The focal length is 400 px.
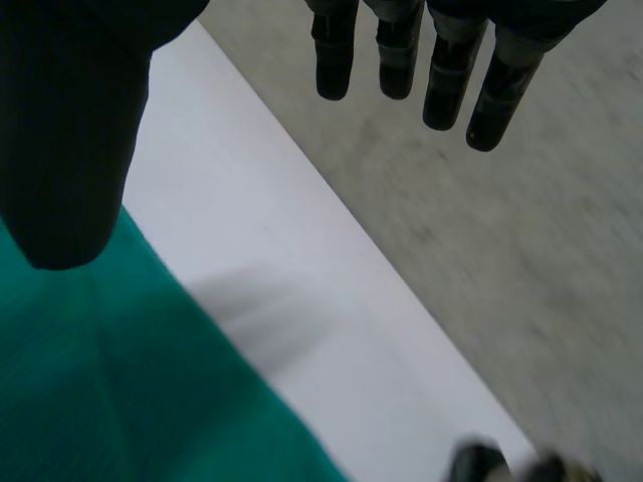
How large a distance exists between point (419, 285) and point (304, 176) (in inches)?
9.73

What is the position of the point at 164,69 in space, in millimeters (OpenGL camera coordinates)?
(-197, 215, -503)

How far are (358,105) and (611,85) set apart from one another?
0.34 m

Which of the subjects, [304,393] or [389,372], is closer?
[304,393]

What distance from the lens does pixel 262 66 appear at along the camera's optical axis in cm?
71.4

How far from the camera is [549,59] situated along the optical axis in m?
0.51

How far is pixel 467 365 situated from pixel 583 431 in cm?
16.6

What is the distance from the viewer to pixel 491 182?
1.830 feet

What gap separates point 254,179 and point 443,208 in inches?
11.35

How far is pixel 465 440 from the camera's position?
0.43 metres

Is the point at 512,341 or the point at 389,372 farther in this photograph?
the point at 512,341

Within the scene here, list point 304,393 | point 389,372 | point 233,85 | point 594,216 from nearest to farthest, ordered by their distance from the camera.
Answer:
point 304,393
point 389,372
point 594,216
point 233,85

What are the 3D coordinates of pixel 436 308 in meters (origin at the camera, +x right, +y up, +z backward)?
(0.183, -0.110, -0.610)

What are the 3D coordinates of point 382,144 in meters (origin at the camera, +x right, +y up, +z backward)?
(0.101, 0.148, -0.626)

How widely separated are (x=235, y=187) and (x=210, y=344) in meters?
0.21

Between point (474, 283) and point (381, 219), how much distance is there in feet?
0.56

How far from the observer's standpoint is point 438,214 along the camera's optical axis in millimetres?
596

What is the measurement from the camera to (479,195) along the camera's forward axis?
0.57 meters

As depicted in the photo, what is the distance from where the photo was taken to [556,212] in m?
0.53

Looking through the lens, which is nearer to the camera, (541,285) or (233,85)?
(541,285)

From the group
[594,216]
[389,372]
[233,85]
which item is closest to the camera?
[389,372]

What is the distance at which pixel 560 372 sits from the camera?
1.771 ft

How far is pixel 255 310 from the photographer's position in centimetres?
32.4
